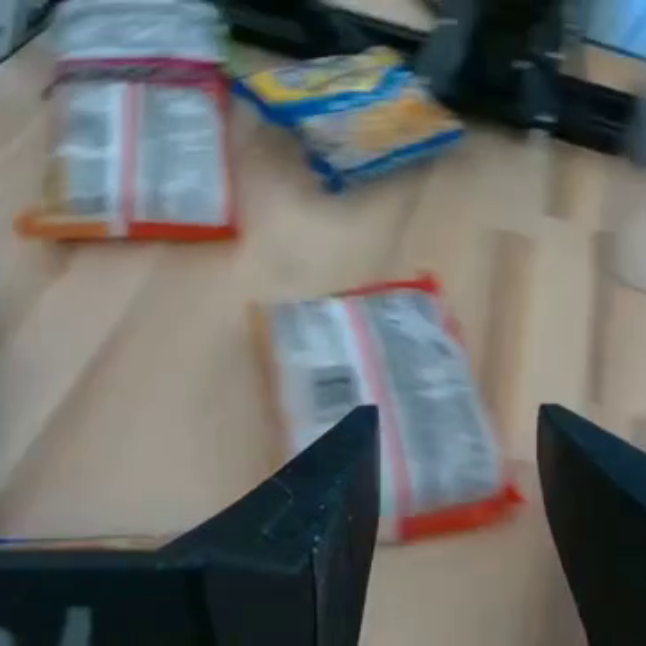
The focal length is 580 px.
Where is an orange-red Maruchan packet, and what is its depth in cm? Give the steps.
Pixel: (361, 347)
Edges: (337, 294), (426, 535)
Span in the image = √((426 - 337)² + (535 - 294)²) = 257 px
True span ≈ 13.3 cm
Distance from the camera = focal length · true span / span in the image = 580 · 13.3 / 257 = 30.0 cm
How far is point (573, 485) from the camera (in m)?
0.09
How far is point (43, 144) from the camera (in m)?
0.39
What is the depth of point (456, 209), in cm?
42.8
